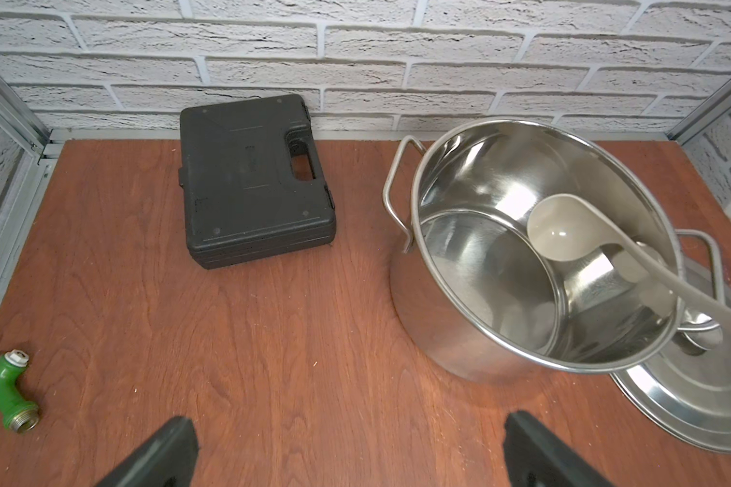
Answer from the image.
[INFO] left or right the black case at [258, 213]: left
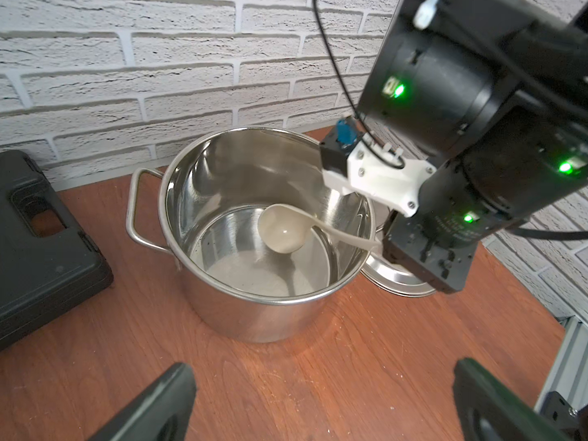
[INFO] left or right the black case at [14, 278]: left
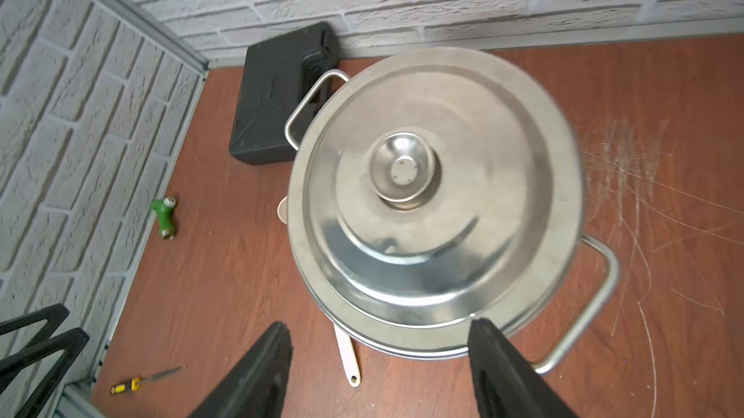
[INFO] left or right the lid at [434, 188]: right
